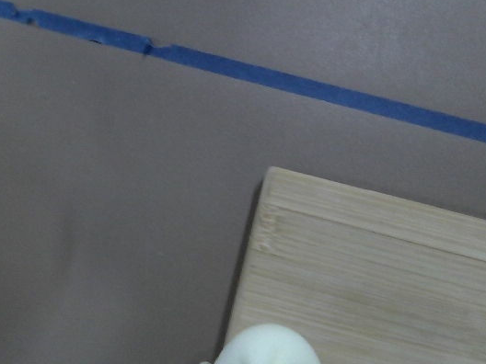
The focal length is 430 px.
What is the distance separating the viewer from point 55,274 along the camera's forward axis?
0.21 metres

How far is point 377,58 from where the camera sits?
0.24 meters

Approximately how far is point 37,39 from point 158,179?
0.341 ft

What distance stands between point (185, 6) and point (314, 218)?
13.6cm

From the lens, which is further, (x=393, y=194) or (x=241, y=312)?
(x=393, y=194)

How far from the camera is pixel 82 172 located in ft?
0.73

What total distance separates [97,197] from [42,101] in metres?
0.06

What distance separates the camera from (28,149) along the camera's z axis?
222 mm

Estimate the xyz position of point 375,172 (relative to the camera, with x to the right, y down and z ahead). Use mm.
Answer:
(70, -5, 228)

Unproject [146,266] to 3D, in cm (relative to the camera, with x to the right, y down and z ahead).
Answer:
(-5.0, 4.3, 21.8)

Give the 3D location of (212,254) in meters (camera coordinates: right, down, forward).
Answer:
(-0.016, 0.037, 0.219)

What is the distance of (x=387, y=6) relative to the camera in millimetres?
241

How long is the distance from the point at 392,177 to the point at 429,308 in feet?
0.22

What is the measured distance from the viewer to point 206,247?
0.22 metres

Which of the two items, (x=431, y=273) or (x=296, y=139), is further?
(x=296, y=139)

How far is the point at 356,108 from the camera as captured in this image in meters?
0.23

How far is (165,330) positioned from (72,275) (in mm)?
55

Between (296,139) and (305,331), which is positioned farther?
(296,139)

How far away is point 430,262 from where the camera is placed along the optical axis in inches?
8.22

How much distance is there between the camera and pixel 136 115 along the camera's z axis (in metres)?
0.23

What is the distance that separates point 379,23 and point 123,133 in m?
0.15
